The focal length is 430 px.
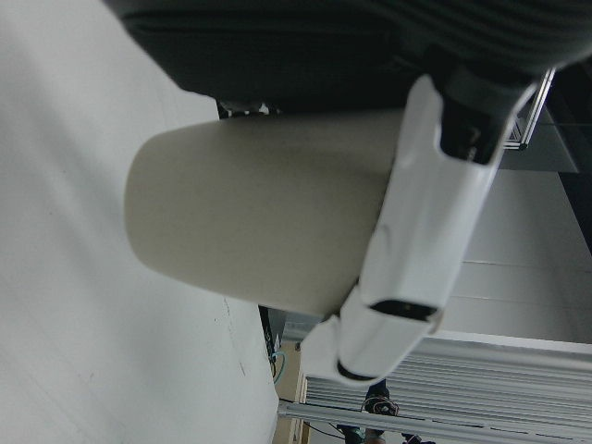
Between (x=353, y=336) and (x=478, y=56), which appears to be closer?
(x=478, y=56)

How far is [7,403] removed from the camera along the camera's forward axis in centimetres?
26.0

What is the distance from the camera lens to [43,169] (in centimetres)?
27.6

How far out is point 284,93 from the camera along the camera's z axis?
9.3cm

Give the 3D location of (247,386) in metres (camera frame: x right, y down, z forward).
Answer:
(-0.099, 0.326, 0.840)

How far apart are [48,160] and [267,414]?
3.094ft

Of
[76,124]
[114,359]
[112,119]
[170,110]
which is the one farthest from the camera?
[170,110]

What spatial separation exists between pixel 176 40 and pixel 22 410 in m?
0.291

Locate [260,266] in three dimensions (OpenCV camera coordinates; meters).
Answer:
(-0.010, 0.012, 0.112)

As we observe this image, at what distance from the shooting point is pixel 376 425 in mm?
1170

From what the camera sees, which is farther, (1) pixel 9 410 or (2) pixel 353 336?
(1) pixel 9 410

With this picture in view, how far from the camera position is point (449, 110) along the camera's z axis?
71mm

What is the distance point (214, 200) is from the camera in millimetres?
115

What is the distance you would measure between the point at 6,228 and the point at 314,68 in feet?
0.798

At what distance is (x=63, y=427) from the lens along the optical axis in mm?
312

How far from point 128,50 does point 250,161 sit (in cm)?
30.7

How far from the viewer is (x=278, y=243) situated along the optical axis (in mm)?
108

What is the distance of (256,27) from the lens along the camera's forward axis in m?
0.074

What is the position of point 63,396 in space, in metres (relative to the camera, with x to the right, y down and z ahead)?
(-0.170, 0.128, 0.310)

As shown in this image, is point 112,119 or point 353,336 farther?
point 112,119

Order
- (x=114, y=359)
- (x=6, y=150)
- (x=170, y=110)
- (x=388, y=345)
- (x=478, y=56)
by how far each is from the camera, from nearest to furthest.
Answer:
1. (x=478, y=56)
2. (x=388, y=345)
3. (x=6, y=150)
4. (x=114, y=359)
5. (x=170, y=110)

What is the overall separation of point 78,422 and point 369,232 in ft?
1.092

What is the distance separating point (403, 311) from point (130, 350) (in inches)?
14.67
